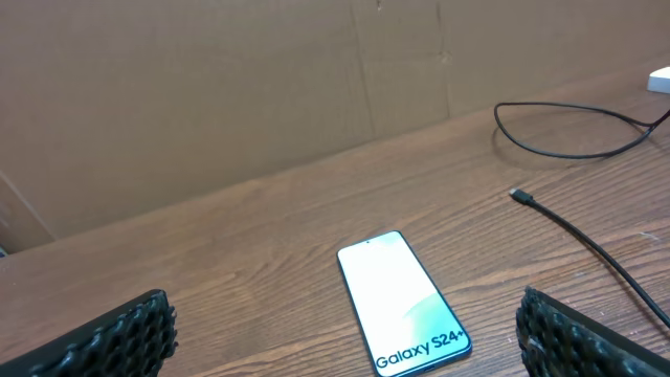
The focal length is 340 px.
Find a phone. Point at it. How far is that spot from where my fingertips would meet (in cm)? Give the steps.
Where the fingertips would meet: at (332, 309), depth ≈ 9.5 cm
Phone: at (417, 339), depth ≈ 26.1 cm
Ahead = object depth - fingertip depth = 26.1 - 9.5 = 16.6 cm
Right of the fingertips ≈ 6.4 cm
Down from the fingertips ≈ 8.2 cm
Distance = √(ahead² + right² + down²) = √(16.6² + 6.4² + 8.2²) = 19.6 cm
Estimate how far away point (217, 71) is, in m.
0.551
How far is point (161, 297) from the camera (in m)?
0.088
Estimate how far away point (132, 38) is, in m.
0.513
